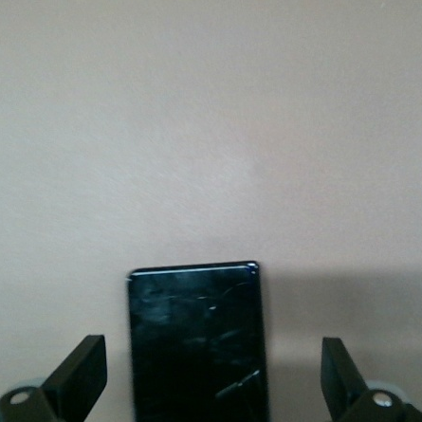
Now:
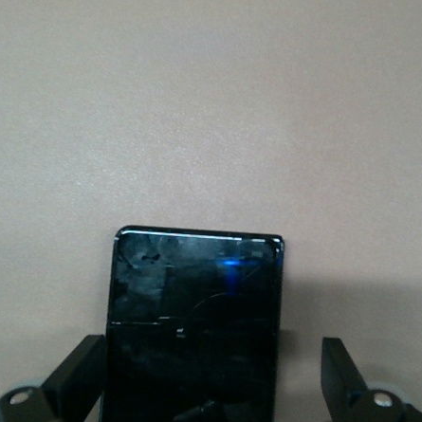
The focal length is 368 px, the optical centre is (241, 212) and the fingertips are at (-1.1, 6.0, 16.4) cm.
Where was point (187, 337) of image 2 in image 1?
[192, 350]
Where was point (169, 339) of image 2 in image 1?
[179, 355]
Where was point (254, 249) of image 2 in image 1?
[235, 275]
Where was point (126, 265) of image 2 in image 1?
[138, 300]
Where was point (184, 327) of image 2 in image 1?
[189, 343]
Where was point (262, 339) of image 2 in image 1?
[252, 344]
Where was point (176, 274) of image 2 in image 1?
[178, 302]
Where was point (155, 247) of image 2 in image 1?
[158, 283]
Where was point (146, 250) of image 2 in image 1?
[152, 287]
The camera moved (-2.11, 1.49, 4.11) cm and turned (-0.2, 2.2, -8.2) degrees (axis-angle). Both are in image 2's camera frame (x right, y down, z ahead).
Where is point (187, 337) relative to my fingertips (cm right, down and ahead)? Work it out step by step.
In image 1: (192, 350)
Lens distortion: small
With the camera's turn undone = (192, 350) rotated by (0.2, -2.2, 8.2) degrees = (158, 340)
Disparity in x = 158 - 187 = -29 px
Pixels from centre = 158 - 241 = -83 px
Depth = (focal length · move right - pixels from centre · move ahead) / disparity = (368 · (-2.11) - (-83) · 4.11) / (-29) = (-776.48 - (-341.13)) / (-29) = -435.35 / (-29) = 15.0 cm
Right of the camera = (x - centre x) · depth / focal length = (187 - 241) · 15.0 / 368 = -2.2 cm
Down from the camera = (y - centre y) · depth / focal length = (337 - 212) · 15.0 / 368 = 5.1 cm
From the fingertips = (right, down, depth) - fingertips = (-2.2, 5.1, 15.0) - (-1.1, 6.0, 16.4) = (-1.1, -0.9, -1.4) cm
Between the fingers? maybe
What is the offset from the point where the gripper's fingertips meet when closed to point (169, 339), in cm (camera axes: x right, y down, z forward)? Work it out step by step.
In image 1: (179, 355)
Lens distortion: small
With the camera's turn undone = (179, 355) rotated by (0.2, -2.2, 8.2) degrees = (145, 343)
Disparity in x = 145 - 169 = -24 px
Pixels from centre = 145 - 241 = -96 px
Depth = (focal length · move right - pixels from centre · move ahead) / disparity = (368 · (-2.11) - (-96) · 4.11) / (-24) = (-776.48 - (-394.56)) / (-24) = -381.92 / (-24) = 15.9 cm
Right of the camera = (x - centre x) · depth / focal length = (169 - 241) · 15.9 / 368 = -3.1 cm
Down from the camera = (y - centre y) · depth / focal length = (339 - 212) · 15.9 / 368 = 5.5 cm
From the fingertips = (right, down, depth) - fingertips = (-3.1, 5.5, 15.9) - (-1.1, 6.0, 16.4) = (-2.0, -0.5, -0.5) cm
Between the fingers? maybe
